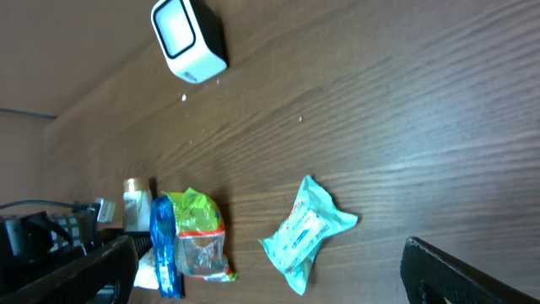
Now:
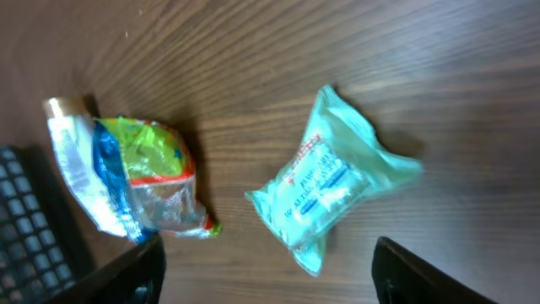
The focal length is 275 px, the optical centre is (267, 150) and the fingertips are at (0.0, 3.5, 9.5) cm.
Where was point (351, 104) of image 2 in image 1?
[320, 186]
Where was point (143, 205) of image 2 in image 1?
[185, 252]
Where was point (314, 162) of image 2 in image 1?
[300, 215]
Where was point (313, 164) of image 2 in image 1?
[299, 216]
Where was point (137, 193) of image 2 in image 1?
[183, 243]
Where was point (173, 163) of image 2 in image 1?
[213, 221]
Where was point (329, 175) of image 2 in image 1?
[308, 222]
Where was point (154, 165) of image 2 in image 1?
[199, 222]
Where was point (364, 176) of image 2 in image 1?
[327, 222]
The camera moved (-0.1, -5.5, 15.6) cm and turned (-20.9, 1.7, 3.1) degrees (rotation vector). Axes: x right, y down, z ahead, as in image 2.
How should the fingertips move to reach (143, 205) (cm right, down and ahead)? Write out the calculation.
Match in image 1: (185, 252)
Lens distortion: small
With the camera's turn undone = (185, 252) rotated by (20.9, -1.7, -3.1) degrees = (184, 152)
Disparity in y = 152 − 205 = -53 px
Pixels from centre = 152 − 150 = 2 px
Depth = (focal length × move down − pixels from centre × move ahead) ÷ disparity = (275 × (-5.5) − 2 × 15.6) ÷ (-53) = (-1512.5 − 31.2) ÷ (-53) = -1543.7 ÷ (-53) = 29.1 cm
Right of the camera ≈ -13.3 cm
Down from the camera ≈ 5.9 cm
From the fingertips = (right, down, depth) − fingertips = (-13.3, 5.9, 29.1) − (0.0, 3.5, 9.5) = (-13.3, 2.4, 19.6) cm
Between the fingers? no
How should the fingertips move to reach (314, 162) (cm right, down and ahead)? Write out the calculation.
Match in image 1: (300, 215)
Lens distortion: small
With the camera's turn undone = (300, 215) rotated by (20.9, -1.7, -3.1) degrees = (292, 112)
Disparity in y = 112 − 162 = -50 px
Pixels from centre = 112 − 150 = -38 px
Depth = (focal length × move down − pixels from centre × move ahead) ÷ disparity = (275 × (-5.5) − (-38) × 15.6) ÷ (-50) = (-1512.5 − (-592.8)) ÷ (-50) = -919.7 ÷ (-50) = 18.4 cm
Right of the camera = (x − centre x) × depth ÷ focal length = (314 − 267) × 18.4 ÷ 275 = 3.1 cm
Down from the camera = (y − centre y) × depth ÷ focal length = (162 − 150) × 18.4 ÷ 275 = 0.8 cm
From the fingertips = (right, down, depth) − fingertips = (3.1, 0.8, 18.4) − (0.0, 3.5, 9.5) = (3.1, -2.7, 8.9) cm
Between the fingers? no
